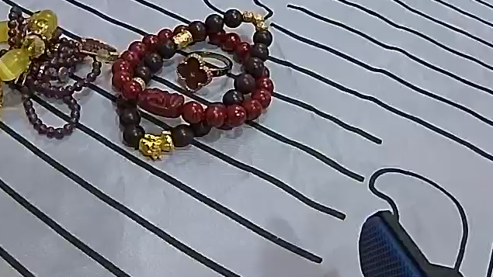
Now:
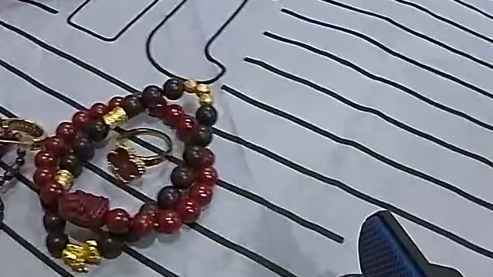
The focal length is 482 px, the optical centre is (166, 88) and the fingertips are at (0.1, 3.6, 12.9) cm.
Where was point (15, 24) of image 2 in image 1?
out of view
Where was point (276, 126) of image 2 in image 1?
[318, 55]
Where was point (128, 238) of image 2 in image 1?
[198, 132]
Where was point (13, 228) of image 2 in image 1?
[89, 126]
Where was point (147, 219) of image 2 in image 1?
[219, 111]
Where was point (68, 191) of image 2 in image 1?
[147, 88]
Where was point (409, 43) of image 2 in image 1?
[426, 4]
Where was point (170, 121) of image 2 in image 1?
[228, 47]
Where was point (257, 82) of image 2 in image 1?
[300, 23]
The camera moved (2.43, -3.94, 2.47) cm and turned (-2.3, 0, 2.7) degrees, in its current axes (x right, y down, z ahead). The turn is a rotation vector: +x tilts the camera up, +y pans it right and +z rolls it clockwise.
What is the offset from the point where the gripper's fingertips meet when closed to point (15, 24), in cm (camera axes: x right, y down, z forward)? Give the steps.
In image 1: out of view, so can't triangulate
Depth ≈ 22.6 cm
Right of the camera ≈ -7.3 cm
Down from the camera ≈ -3.1 cm
From the fingertips = (right, down, depth) - fingertips = (-7.3, -3.1, 22.6) - (0.1, 3.6, 12.9) = (-7.4, -6.7, 9.7) cm
Would the fingertips close on that exact spot? no
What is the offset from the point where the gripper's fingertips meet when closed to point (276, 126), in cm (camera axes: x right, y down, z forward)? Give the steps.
In image 1: (318, 55)
Lens distortion: small
Without the rotation = (318, 55) rotated by (2.3, 0, -2.7) degrees = (316, 28)
Shift in y = 28 - 126 = -98 px
Pixels from centre = 28 - 88 = -60 px
Depth = (focal length * move down - pixels from centre * move ahead) / shift = (482 * (-3.94) - (-60) * 2.47) / (-98) = (-1899.08 - (-148.2)) / (-98) = -1750.88 / (-98) = 17.9 cm
Right of the camera = (x - centre x) * depth / focal length = (276 - 166) * 17.9 / 482 = 4.1 cm
Down from the camera = (y - centre y) * depth / focal length = (126 - 88) * 17.9 / 482 = 1.4 cm
From the fingertips = (right, down, depth) - fingertips = (4.1, 1.4, 17.9) - (0.1, 3.6, 12.9) = (4.0, -2.2, 5.0) cm
Would the fingertips close on that exact spot? no
